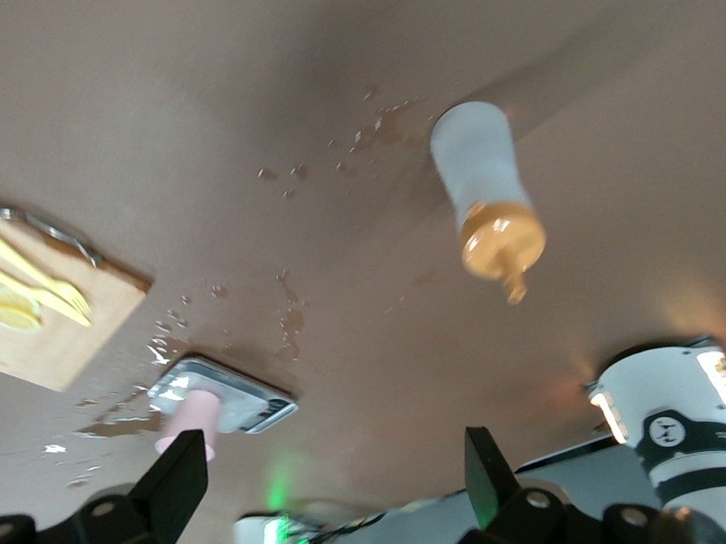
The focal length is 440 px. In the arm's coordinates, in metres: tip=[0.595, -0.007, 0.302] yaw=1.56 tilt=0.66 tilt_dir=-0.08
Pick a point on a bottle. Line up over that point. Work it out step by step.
Bottle: pixel (472, 144)
Spot straight below the gripper: (366, 98)
Gap right in the picture ≈ 0.085 m
Gap up in the picture ≈ -0.008 m
Picture right, in the arm's axes = (cos(yaw), sin(yaw)) = (cos(1.56), sin(1.56)) = (0.011, 1.000)
Picture up, in the arm's axes = (-sin(yaw), cos(yaw)) = (-1.000, 0.011)
Move = gap right · picture right + gap up · picture up = 0.085 · (0.011, 1.000) + (-0.008) · (-1.000, 0.011) = (0.009, 0.085) m
New position = tip + move = (0.595, -0.007) + (0.009, 0.085) = (0.604, 0.078) m
Distance to move = √(0.009² + 0.085²) = 0.085 m
Lined up to begin with (within 0.02 m)? 0.085 ≥ 0.02, so no
